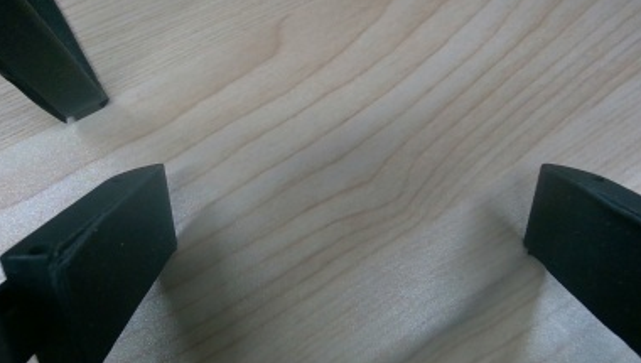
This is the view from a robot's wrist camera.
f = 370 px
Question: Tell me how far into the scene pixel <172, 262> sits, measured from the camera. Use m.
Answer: From the viewpoint of this photo, pixel <172, 262> is 0.112 m away.

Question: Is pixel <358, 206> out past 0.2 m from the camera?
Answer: Nope

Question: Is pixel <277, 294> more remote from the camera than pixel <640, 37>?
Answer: Nope

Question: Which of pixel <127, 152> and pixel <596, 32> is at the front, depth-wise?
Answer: Between pixel <127, 152> and pixel <596, 32>, the one more in the foreground is pixel <127, 152>.

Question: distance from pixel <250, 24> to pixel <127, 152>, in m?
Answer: The 3D distance between pixel <250, 24> and pixel <127, 152> comes to 0.069 m.

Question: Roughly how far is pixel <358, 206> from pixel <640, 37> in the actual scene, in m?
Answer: The real-world distance between pixel <358, 206> and pixel <640, 37> is approximately 0.140 m.

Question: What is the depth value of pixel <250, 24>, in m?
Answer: From the lens, pixel <250, 24> is about 0.147 m away.

